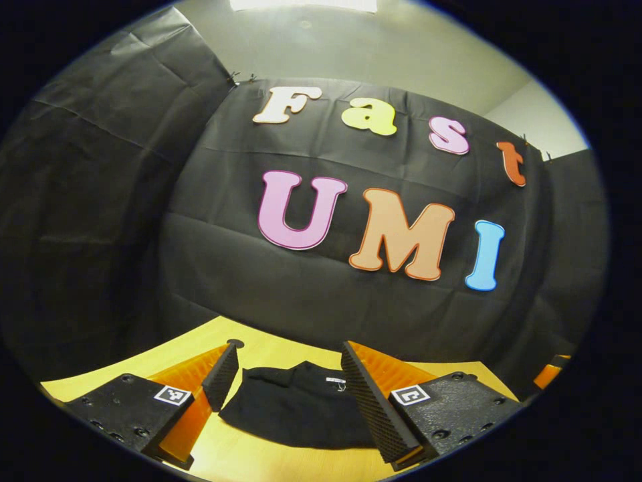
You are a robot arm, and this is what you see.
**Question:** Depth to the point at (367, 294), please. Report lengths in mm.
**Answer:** 650mm

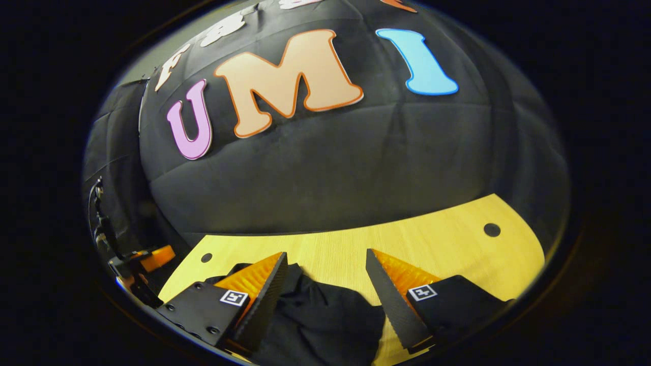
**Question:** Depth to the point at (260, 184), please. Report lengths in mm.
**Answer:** 459mm

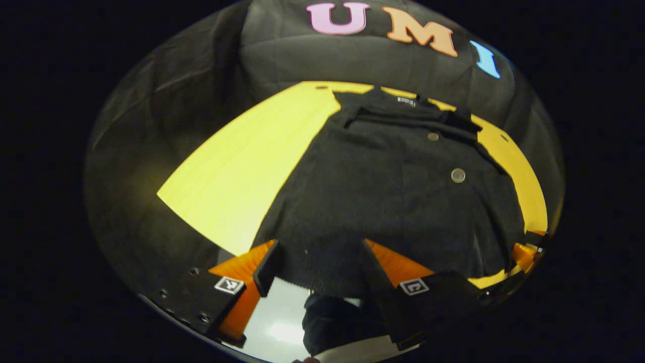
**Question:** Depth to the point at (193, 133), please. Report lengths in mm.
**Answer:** 483mm

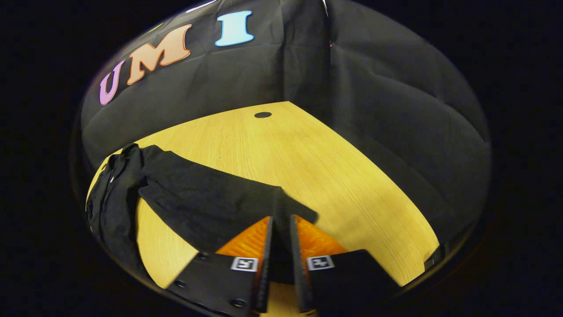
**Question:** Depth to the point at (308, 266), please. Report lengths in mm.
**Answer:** 61mm

